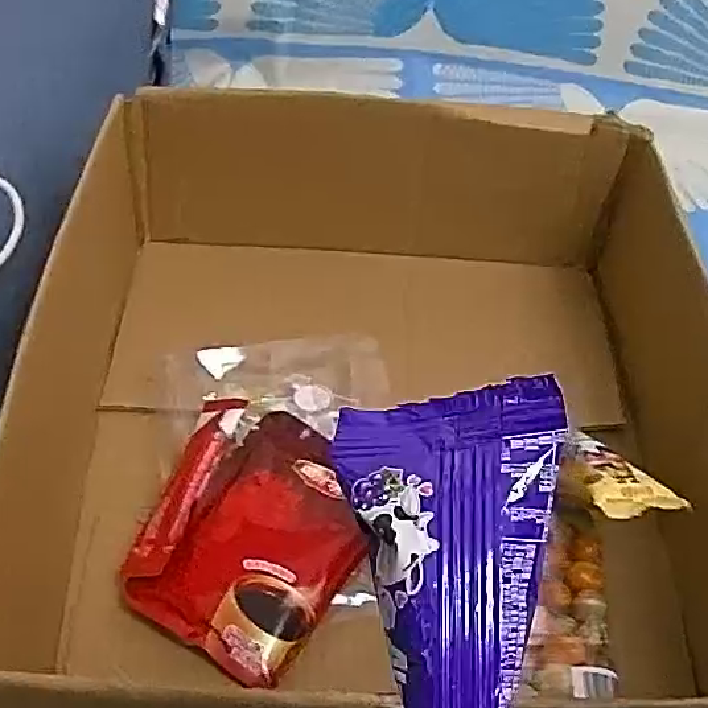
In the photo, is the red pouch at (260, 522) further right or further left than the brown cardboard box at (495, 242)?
Left
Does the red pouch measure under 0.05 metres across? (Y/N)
N
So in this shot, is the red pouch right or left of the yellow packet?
Left
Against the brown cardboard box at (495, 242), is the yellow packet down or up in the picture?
Down
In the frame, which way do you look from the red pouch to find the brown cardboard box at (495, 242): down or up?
Up
